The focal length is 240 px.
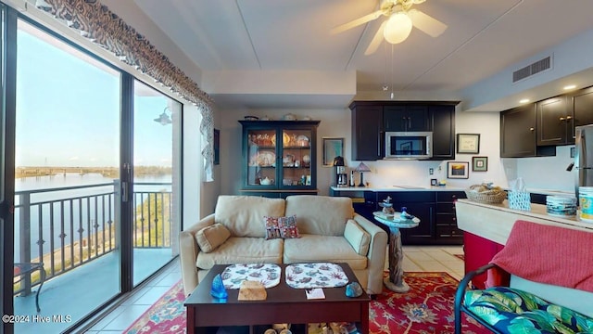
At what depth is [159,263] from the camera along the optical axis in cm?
304

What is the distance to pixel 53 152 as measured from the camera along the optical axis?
1.79m

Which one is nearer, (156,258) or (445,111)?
(156,258)

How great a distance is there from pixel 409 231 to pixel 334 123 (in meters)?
2.20

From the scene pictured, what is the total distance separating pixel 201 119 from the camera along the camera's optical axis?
3.35 meters

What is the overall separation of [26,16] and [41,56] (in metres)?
0.30

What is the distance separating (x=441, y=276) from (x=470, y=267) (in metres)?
0.44

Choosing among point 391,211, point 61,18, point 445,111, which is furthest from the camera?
point 445,111

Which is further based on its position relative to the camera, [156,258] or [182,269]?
[156,258]

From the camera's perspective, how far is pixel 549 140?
3312mm

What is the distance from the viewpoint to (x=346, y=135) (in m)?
4.39

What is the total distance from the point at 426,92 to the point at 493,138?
1425 mm

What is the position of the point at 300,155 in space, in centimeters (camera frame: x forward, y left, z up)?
(420, -7, 20)

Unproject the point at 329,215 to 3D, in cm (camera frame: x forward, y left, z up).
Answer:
(278, -38, -56)

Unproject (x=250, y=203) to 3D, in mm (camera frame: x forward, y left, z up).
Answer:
(2797, 534, -426)

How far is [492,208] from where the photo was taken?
1984mm

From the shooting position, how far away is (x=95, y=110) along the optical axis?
2.16m

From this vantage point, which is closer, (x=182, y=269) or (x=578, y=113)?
(x=182, y=269)

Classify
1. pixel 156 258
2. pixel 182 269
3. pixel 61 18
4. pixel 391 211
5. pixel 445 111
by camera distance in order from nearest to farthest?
pixel 61 18 < pixel 182 269 < pixel 391 211 < pixel 156 258 < pixel 445 111

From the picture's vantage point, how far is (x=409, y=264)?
121 inches

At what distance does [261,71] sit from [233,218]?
207cm

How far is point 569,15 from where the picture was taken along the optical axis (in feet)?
6.95

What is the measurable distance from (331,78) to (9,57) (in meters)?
3.02
